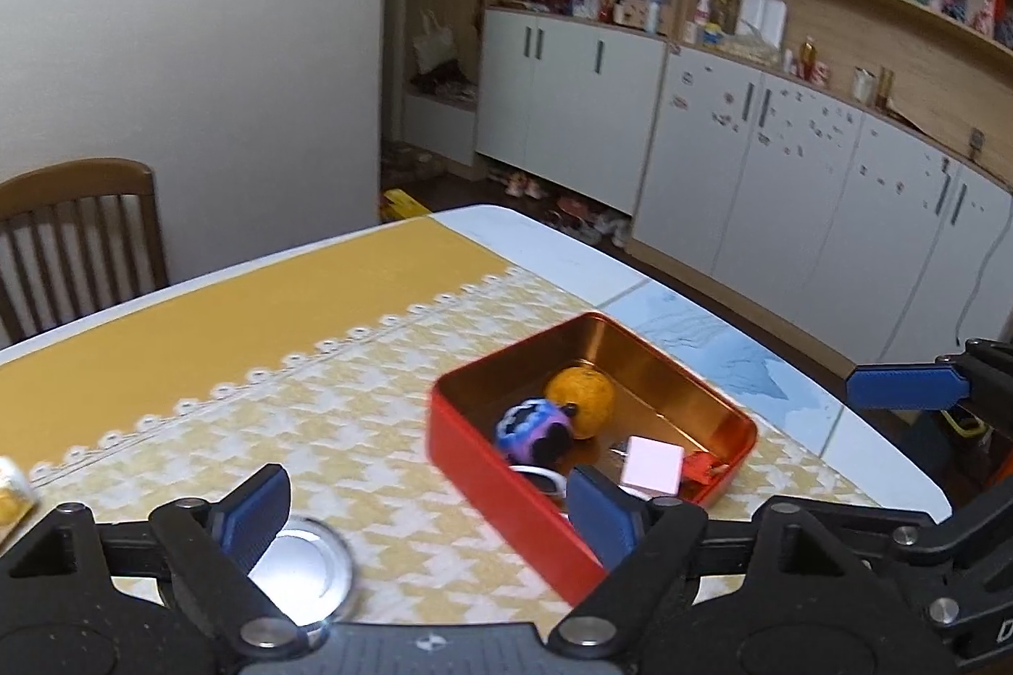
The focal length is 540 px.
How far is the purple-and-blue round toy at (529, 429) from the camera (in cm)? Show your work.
True span ≈ 4.9 cm
Endpoints: (509, 409), (559, 459)
Span in the image = √((559 - 509)² + (459 - 409)²) = 71 px
Depth = focal length × true span / span in the image = 540 × 4.9 / 71 = 37.3 cm
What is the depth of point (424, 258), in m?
0.637
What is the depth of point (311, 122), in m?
1.282
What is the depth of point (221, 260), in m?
1.304
